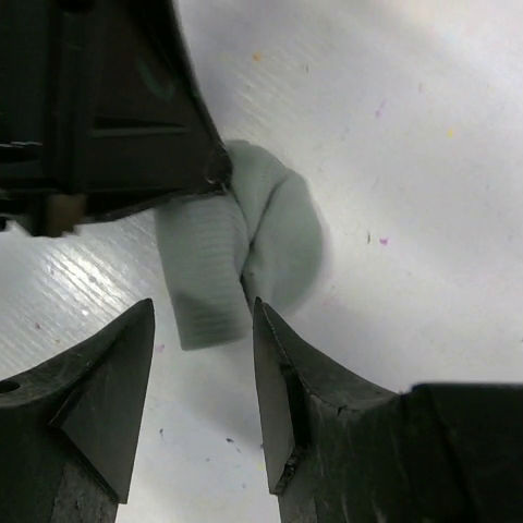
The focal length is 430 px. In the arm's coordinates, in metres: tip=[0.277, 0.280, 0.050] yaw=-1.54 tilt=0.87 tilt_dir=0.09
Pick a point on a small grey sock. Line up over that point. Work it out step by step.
Small grey sock: pixel (245, 244)
Spot straight below the gripper: (207, 306)
Offset right in the image: about 0.015 m
Offset up in the image: about 0.025 m
Image right, in the arm's axes = (cos(yaw), sin(yaw)) = (cos(-1.54), sin(-1.54)) = (0.031, -1.000)
Image up, in the arm's axes = (-sin(yaw), cos(yaw)) = (1.000, 0.031)
Move = offset right * image right + offset up * image up = 0.015 * (0.031, -1.000) + 0.025 * (1.000, 0.031) = (0.025, -0.014) m
Target = tip + move = (0.277, 0.280) + (0.025, -0.014) = (0.302, 0.266) m
Length of the move = sqrt(0.025^2 + (-0.014)^2) = 0.029 m
Already lined up (within 0.02 m)? 0.029 >= 0.02, so no
